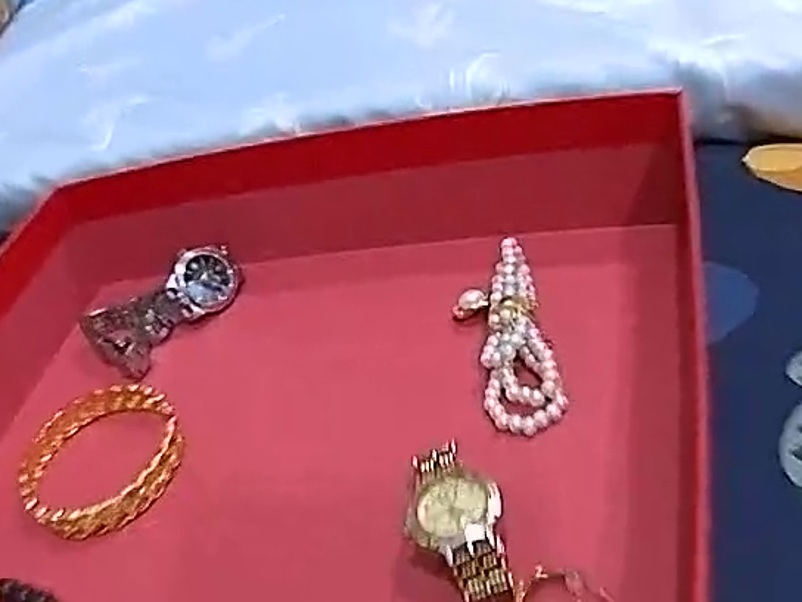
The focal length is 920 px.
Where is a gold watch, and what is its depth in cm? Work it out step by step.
Location: (460, 518)
Edges: (409, 538), (502, 522)
Apparent span = √((502 - 409)² + (538 - 522)²) = 94 px
Real span ≈ 2.2 cm
Depth = focal length · real span / apparent span = 920 · 2.2 / 94 = 21.5 cm
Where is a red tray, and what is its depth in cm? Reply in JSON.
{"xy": [376, 135], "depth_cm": 29.0}
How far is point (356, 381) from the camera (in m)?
0.275
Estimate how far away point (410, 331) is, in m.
0.285
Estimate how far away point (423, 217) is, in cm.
31.0
